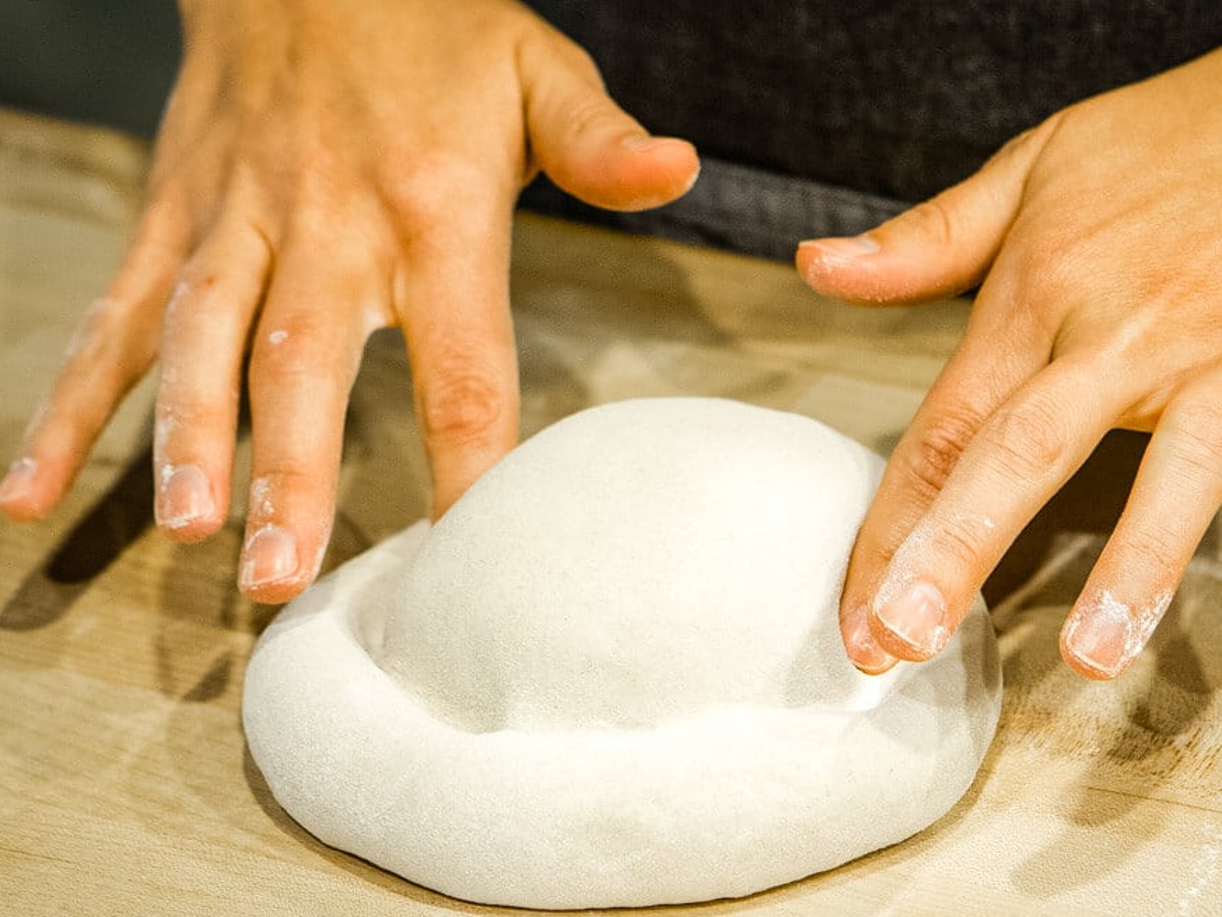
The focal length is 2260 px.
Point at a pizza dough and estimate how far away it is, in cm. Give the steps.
Position in the image: (620, 675)
Opposite edges: (244, 714), (990, 634)
Apparent size = √((990 − 244)² + (714 − 634)²) = 750 px
Actual size ≈ 14.5 cm
Distance = focal length × actual size / apparent size = 2260 × 14.5 / 750 = 43.7 cm
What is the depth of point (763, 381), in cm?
58.0
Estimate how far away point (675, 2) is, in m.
0.605
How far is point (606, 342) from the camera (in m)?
0.602
